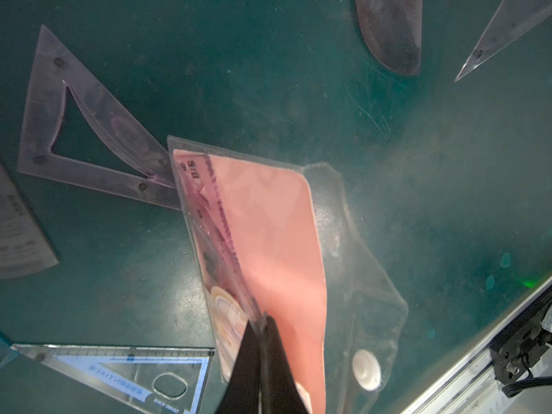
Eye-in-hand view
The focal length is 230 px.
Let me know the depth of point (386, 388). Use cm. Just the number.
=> 24.1
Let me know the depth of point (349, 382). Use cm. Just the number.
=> 22.1
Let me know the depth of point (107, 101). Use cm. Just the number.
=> 11.4
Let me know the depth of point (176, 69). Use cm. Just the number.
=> 12.2
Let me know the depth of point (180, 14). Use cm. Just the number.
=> 11.8
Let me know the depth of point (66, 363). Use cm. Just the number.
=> 13.2
